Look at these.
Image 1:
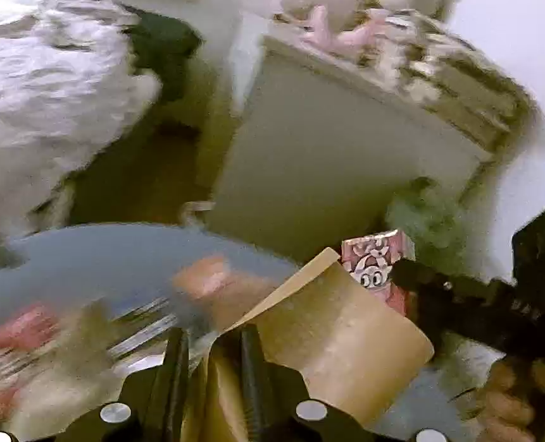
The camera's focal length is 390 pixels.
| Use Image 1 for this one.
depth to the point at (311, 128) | 790 mm |
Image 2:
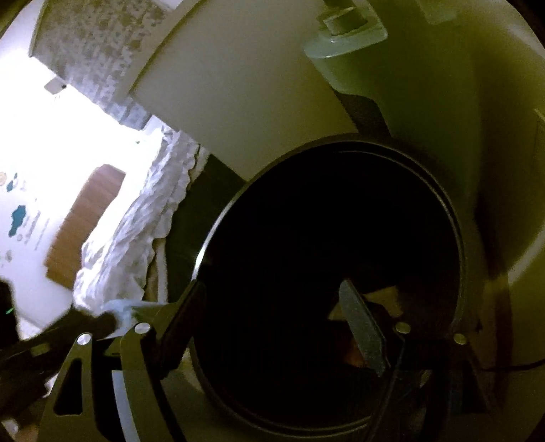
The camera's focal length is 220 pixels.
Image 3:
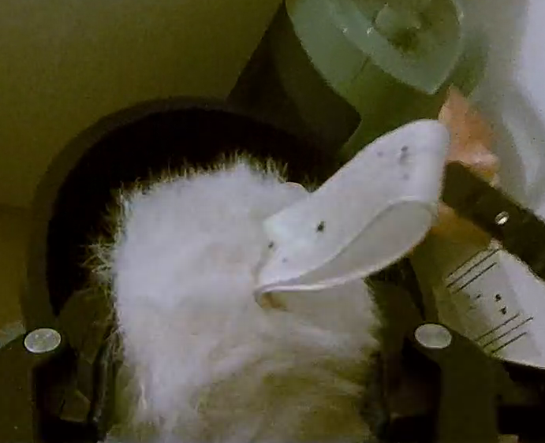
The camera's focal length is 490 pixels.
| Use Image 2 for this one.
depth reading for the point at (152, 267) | 608 mm |
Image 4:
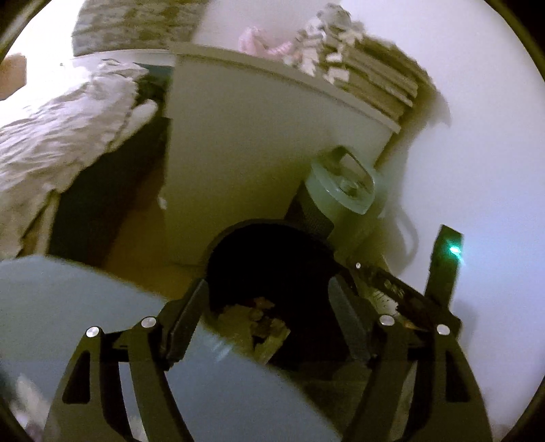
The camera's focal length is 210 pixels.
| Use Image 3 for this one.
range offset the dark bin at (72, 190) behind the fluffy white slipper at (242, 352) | 188 mm |
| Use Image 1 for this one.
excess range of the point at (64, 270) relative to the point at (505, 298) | 93 mm |
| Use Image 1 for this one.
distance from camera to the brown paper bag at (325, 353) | 122 mm |
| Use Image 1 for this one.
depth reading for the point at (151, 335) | 265 mm |
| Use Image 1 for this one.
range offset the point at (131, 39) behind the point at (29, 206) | 783 mm |
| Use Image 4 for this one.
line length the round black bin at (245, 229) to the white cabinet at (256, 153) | 226 mm |
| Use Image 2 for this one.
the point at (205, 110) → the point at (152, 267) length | 485 mm |
